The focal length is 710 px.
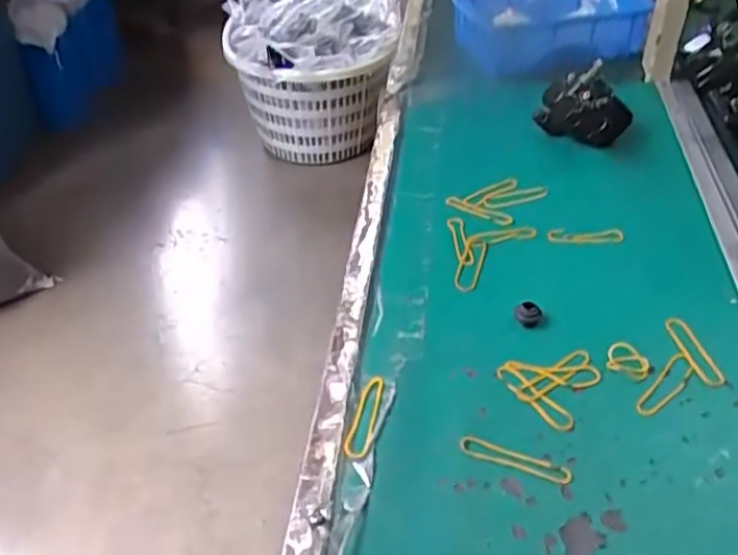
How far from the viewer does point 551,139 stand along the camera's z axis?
714 millimetres

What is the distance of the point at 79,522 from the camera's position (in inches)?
48.59

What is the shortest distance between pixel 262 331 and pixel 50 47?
1285 mm

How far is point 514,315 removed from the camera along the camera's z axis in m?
0.490

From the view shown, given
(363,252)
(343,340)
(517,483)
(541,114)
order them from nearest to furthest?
(517,483), (343,340), (363,252), (541,114)

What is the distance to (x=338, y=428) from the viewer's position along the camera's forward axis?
0.421 meters

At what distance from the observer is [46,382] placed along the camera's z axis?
149.5cm

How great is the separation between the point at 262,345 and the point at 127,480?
1.349ft

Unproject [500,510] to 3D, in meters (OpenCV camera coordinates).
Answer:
(0.071, 0.125, 0.379)

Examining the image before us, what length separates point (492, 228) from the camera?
1.897 ft

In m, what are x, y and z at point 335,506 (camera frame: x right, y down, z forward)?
(-0.018, 0.123, 0.380)

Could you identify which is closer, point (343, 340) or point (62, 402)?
point (343, 340)

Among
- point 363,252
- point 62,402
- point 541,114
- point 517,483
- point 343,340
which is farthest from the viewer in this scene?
point 62,402

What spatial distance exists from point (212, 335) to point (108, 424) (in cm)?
27.7

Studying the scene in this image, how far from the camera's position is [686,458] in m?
0.407

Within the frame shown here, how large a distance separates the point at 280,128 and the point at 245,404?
3.713 feet

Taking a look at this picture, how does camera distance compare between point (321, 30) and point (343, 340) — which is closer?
point (343, 340)

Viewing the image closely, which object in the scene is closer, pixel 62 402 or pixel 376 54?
pixel 62 402

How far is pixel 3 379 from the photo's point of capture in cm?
147.7

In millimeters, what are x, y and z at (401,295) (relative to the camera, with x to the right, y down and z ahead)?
(24, 13, 516)

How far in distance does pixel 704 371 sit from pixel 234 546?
87.3 centimetres

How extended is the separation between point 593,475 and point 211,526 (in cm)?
90.6

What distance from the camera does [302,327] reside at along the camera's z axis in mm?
1530
